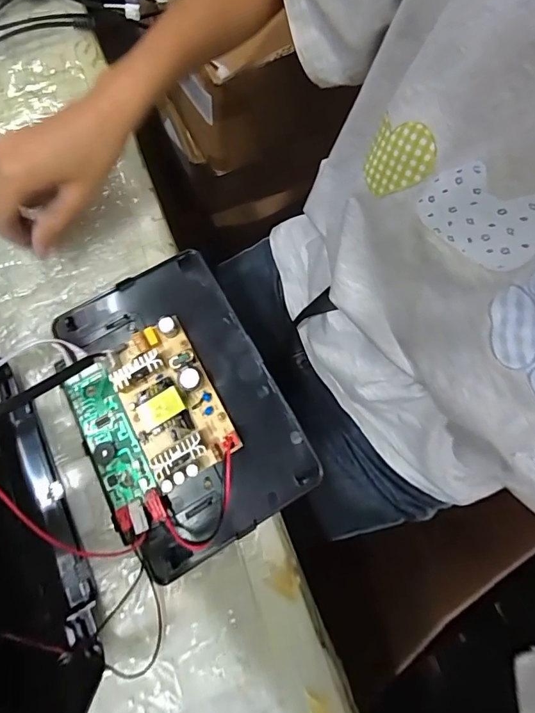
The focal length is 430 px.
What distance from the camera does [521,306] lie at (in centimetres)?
23.6

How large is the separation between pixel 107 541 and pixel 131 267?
190mm

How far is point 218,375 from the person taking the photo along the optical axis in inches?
13.14

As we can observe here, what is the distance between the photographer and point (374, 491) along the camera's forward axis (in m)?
0.54

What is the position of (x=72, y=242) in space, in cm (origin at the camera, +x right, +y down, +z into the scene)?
(-16.7, -9.9, 33.9)

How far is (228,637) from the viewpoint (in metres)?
0.33

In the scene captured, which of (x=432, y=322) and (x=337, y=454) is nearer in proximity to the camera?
(x=432, y=322)

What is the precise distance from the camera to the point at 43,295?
0.34 metres

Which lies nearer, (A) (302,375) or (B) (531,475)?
(B) (531,475)

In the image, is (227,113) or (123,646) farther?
(227,113)

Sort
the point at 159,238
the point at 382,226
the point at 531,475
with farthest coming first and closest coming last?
the point at 159,238 > the point at 382,226 > the point at 531,475

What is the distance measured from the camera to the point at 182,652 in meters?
0.33

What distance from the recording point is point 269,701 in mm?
332

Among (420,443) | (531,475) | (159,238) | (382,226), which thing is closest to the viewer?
(531,475)

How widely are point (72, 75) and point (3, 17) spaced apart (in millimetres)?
118

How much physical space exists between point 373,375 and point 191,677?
0.822 ft

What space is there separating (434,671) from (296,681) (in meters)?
0.52

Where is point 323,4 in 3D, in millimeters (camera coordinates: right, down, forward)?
(46, -268, 275)

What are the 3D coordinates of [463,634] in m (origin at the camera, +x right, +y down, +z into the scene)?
(0.258, 0.348, 0.794)

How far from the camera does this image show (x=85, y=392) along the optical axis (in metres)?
0.31

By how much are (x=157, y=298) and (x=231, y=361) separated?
74 mm

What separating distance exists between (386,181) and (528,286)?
99 mm

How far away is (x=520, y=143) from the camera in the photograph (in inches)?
7.88
